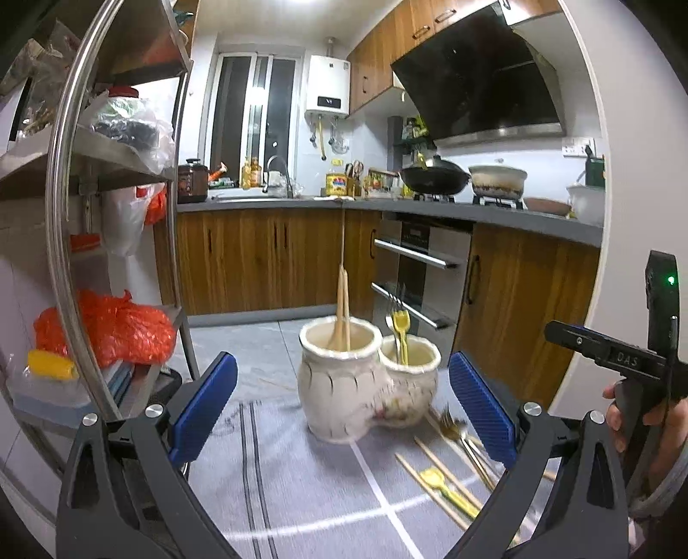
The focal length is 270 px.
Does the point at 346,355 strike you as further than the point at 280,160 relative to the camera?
No

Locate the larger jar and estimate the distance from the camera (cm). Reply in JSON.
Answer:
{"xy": [339, 378], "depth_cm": 23.9}

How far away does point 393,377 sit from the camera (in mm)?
276

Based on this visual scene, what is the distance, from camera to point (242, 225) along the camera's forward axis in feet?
4.830

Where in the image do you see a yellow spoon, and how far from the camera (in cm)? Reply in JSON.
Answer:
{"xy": [401, 327], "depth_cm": 33.7}

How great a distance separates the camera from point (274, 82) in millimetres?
1811

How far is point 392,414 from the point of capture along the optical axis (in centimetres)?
27.9

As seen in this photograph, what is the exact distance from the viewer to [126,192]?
1.988 feet

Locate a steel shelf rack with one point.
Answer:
[65, 241]

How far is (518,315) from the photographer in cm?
55.6

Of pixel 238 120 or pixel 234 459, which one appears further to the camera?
pixel 238 120

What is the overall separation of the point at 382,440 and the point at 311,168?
211.2cm

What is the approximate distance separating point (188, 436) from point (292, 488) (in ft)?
0.706

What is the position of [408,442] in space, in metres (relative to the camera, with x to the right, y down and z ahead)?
(0.084, 0.197, 0.275)

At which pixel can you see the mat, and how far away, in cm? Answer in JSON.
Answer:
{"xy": [301, 482], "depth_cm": 21.6}

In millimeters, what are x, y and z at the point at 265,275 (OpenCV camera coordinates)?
(-465, -45, 1613)

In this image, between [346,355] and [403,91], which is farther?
[403,91]

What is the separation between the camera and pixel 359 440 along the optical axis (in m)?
0.280

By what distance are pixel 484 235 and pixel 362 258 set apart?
0.857 meters

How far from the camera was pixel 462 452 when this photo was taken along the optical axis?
247mm

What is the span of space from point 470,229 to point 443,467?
66.8 cm

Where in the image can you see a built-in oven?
(424,267)

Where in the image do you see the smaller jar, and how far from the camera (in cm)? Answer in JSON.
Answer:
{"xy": [411, 380], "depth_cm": 27.3}
